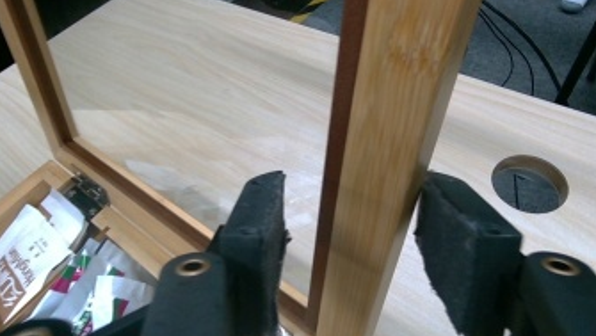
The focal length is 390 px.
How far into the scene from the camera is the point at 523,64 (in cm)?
117.9

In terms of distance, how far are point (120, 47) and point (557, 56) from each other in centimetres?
126.7

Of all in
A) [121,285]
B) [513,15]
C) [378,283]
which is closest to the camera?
[378,283]

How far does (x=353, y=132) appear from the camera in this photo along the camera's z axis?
82mm

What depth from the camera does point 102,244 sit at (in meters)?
0.202

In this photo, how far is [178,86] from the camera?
39.9cm

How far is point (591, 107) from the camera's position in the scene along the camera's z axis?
1036 millimetres

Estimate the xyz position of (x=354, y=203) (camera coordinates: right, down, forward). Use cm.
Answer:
(1.3, 0.8, 8.9)

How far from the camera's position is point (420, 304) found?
0.231 meters

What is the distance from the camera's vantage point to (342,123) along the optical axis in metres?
0.082

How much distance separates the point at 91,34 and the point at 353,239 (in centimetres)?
51.1

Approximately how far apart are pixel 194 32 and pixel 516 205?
377 mm

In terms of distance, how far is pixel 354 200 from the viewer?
0.088 meters

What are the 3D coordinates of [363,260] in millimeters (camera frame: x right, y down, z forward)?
(16, 23, 94)

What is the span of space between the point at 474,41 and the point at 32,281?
1.386 m

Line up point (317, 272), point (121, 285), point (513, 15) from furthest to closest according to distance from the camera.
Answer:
point (513, 15) > point (121, 285) > point (317, 272)

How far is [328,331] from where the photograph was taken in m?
0.138

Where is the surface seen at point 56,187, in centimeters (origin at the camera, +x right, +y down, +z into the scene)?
(-14.6, 1.2, 24.1)

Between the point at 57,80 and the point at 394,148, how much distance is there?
21.3cm

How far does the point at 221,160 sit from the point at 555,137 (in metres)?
0.265

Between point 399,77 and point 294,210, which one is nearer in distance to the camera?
point 399,77

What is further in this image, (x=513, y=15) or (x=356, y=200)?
(x=513, y=15)

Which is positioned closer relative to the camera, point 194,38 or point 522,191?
point 522,191
